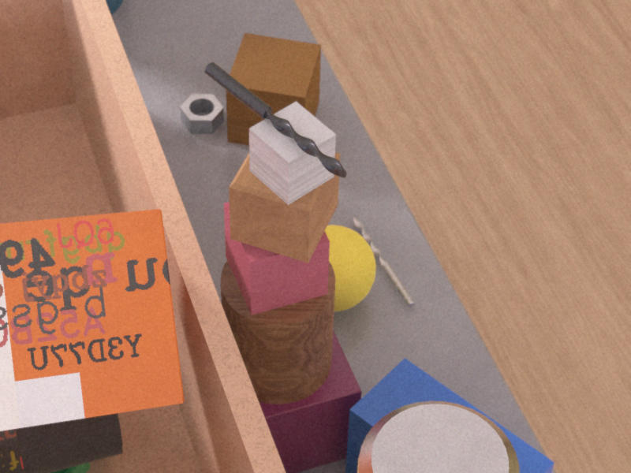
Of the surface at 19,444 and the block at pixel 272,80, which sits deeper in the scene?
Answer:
The block at pixel 272,80.
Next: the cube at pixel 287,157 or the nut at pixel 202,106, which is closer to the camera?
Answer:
The cube.
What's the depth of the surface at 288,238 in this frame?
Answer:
About 547 millimeters.
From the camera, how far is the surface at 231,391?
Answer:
About 530 millimeters.
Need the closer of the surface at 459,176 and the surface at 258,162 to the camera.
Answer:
The surface at 258,162.
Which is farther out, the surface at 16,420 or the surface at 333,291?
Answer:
The surface at 333,291.
